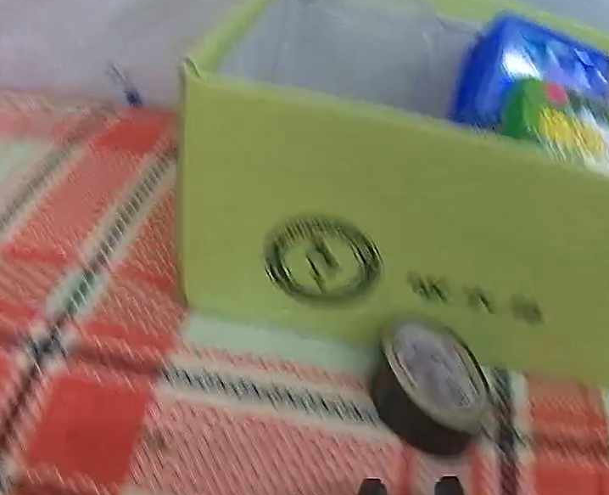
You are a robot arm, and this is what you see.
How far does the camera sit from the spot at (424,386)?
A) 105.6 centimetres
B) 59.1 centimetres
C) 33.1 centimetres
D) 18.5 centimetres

D

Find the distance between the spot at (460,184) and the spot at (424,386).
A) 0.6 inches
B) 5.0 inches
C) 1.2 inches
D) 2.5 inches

D

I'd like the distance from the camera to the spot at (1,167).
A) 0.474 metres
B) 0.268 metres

B

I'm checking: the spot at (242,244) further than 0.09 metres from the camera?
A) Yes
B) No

A

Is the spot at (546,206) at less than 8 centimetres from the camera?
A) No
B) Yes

A

